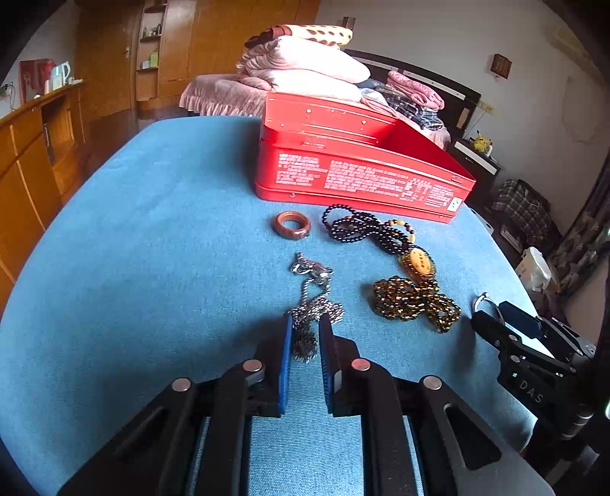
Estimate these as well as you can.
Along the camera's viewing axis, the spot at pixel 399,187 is 8 inches out.
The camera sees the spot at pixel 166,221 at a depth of 7 inches.
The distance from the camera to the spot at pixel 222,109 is 44 inches.
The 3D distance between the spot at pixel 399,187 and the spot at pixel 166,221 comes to 8 inches.
